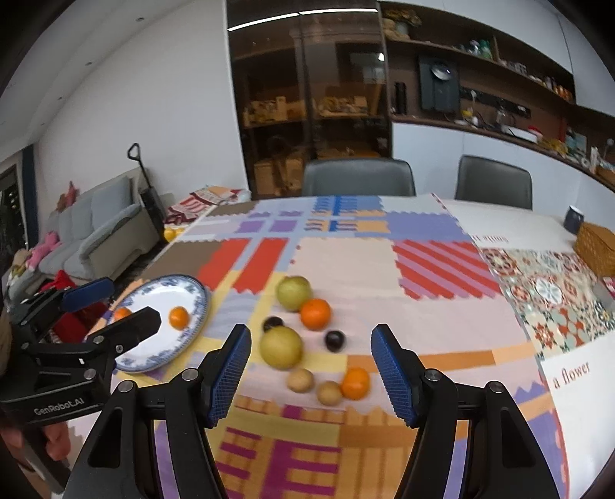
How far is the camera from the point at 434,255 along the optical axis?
0.413 meters

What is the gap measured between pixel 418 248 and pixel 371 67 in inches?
45.70

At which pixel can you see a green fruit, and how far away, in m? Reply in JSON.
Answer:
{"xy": [293, 292], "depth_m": 0.311}

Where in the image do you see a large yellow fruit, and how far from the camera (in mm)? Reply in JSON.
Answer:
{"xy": [280, 347], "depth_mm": 237}

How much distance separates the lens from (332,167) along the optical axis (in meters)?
0.733

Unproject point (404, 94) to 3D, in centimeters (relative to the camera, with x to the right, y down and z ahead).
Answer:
(54.5, -99.7, 104.1)

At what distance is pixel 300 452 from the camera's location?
175 millimetres

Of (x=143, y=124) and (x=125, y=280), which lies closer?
(x=143, y=124)

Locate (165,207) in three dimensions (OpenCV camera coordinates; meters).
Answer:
(-1.377, -0.543, 1.892)

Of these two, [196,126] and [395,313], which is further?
[196,126]

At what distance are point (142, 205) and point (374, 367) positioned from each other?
2.269 m

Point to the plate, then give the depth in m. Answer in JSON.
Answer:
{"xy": [193, 286], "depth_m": 0.380}

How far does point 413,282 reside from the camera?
1.181 ft

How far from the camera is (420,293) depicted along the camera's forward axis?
1.107ft

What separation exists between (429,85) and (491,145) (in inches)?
21.98

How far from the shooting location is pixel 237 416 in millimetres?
208

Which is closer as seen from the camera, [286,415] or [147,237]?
[286,415]

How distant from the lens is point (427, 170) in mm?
1057

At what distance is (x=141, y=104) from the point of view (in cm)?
129.8

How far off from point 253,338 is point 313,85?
4.435ft
